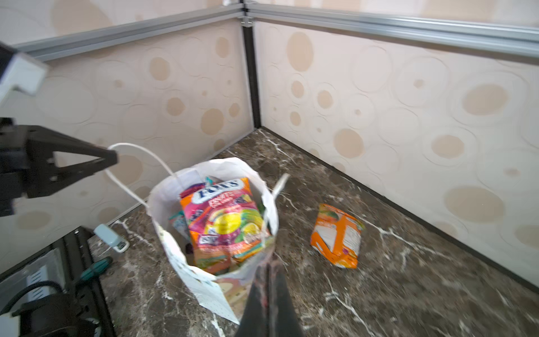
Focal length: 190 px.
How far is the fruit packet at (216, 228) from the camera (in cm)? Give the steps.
Physical size ≈ 11.4 cm
Edges: (191, 235), (261, 217)
Size in pixels = √((261 − 191)² + (235 − 217)²) = 72 px
Depth = focal length × physical size ÷ size in pixels = 190 × 11.4 ÷ 72 = 30.1 cm
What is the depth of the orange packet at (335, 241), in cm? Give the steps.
Physical size ≈ 13.7 cm
Edges: (330, 261), (345, 212)
Size in pixels = √((345 − 330)² + (261 − 212)²) = 51 px
Depth = focal length × physical size ÷ size in pixels = 190 × 13.7 ÷ 51 = 51.0 cm
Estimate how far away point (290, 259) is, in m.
0.493
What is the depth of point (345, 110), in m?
0.586
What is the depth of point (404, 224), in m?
0.543
